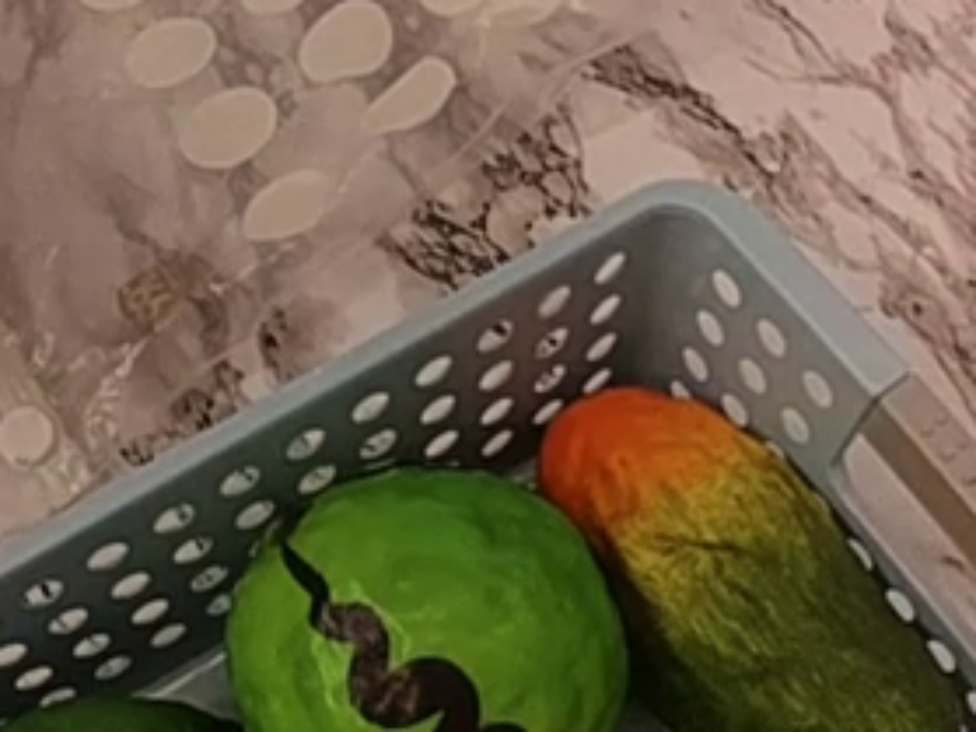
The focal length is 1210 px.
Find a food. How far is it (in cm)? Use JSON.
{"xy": [418, 656], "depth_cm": 20.3}
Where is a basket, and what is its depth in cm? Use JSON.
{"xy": [407, 415], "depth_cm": 24.9}
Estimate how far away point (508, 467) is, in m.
0.301
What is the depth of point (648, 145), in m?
0.361
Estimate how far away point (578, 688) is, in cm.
21.2
